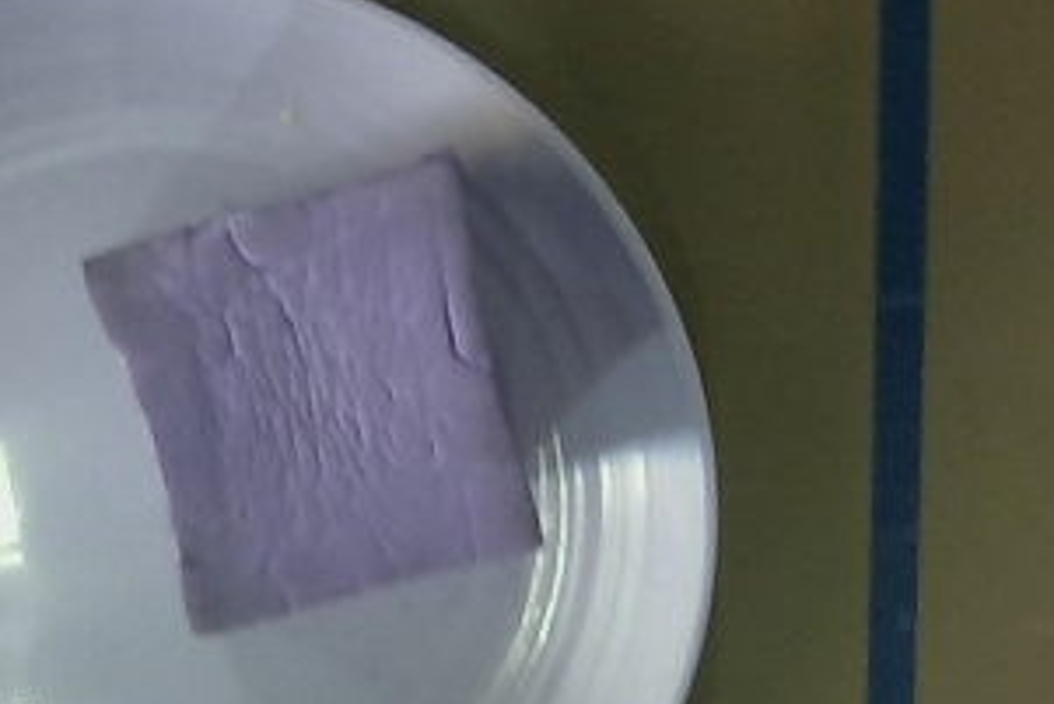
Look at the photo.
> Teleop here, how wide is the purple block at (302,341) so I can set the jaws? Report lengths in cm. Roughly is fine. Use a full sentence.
The breadth of the purple block at (302,341) is about 5 cm.
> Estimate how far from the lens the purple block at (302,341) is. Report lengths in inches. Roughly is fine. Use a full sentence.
The camera is separated from the purple block at (302,341) by 10 in.
